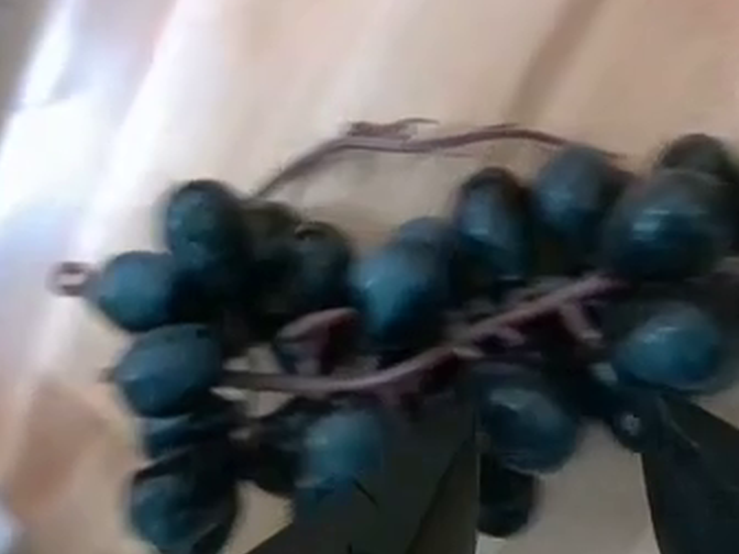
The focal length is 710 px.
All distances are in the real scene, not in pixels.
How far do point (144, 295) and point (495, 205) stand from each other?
0.066 meters

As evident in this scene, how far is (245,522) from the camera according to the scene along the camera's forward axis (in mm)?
184

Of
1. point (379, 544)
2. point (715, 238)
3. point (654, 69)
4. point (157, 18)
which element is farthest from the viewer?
point (157, 18)

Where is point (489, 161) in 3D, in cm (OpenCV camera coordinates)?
(2.4, -2.3, 14.3)

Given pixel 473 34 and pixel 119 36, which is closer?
pixel 473 34

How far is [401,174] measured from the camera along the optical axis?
0.152 metres

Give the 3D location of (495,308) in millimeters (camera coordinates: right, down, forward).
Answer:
(22, 6, 124)

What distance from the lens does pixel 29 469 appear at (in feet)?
0.706

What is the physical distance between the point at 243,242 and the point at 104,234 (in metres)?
0.069

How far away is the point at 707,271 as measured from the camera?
0.106 metres

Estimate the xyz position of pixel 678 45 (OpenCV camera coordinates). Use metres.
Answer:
(0.057, -0.043, 0.124)

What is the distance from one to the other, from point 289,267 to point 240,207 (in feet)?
0.046

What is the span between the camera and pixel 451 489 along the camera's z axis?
7.6cm

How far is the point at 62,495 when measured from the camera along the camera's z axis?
0.212m

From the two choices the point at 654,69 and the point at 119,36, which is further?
the point at 119,36

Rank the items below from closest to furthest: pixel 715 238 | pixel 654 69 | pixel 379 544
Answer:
pixel 379 544
pixel 715 238
pixel 654 69

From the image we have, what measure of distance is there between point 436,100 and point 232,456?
81mm

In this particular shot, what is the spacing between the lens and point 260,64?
0.535 ft

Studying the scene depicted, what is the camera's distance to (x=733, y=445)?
7.9cm

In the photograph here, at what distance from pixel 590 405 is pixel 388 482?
5.5 cm

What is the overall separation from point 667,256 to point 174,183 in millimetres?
119

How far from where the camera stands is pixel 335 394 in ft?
0.441

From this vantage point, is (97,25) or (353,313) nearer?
(353,313)
